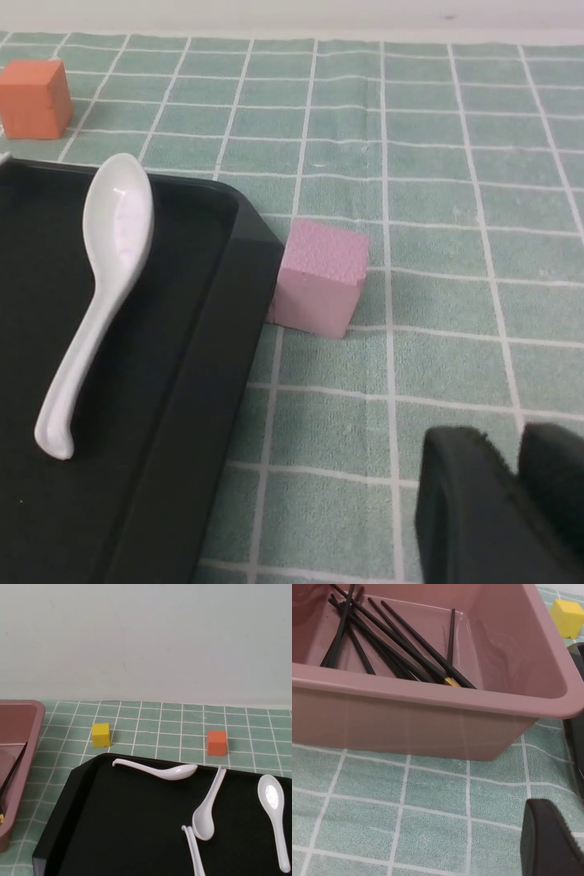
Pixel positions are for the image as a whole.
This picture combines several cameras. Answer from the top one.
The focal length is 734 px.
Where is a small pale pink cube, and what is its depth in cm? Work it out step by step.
Position in the image: (320, 276)
Endpoints: (307, 332), (334, 227)
Span in pixels = sqrt((334 - 307)^2 + (332 - 227)^2) = 108 px
Actual span: about 4.6 cm
Distance from the camera = focal length * actual span / span in pixels = 734 * 4.6 / 108 = 31.3 cm
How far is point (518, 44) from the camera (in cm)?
50.9
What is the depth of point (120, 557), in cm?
22.2
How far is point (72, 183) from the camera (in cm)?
40.2
